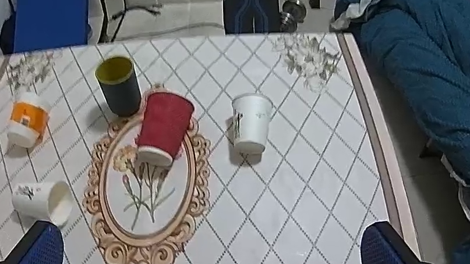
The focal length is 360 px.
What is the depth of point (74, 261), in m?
0.50
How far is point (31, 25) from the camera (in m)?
1.17
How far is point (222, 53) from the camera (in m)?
0.76
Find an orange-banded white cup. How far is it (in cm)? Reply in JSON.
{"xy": [31, 110], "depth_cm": 60.9}
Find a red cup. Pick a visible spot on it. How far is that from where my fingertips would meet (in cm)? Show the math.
Where the fingertips would meet: pixel (213, 220), depth ≈ 12.9 cm
Red cup: pixel (167, 116), depth ≈ 58.1 cm
Forward = object depth - fingertip depth = 58.1 - 12.9 = 45.2 cm
Right of the fingertips ≈ -7.1 cm
Down from the fingertips ≈ -4.5 cm
Straight-line distance = √(forward² + right² + down²) = √(45.2² + (-7.1)² + (-4.5)²) = 46.0 cm
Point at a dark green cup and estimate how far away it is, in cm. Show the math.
Pixel: (115, 74)
Opposite edges: (111, 57), (126, 116)
Span in pixels = √((126 - 111)² + (116 - 57)²) = 61 px
Real span ≈ 11.4 cm
Depth = focal length · real span / span in pixels = 360 · 11.4 / 61 = 67.3 cm
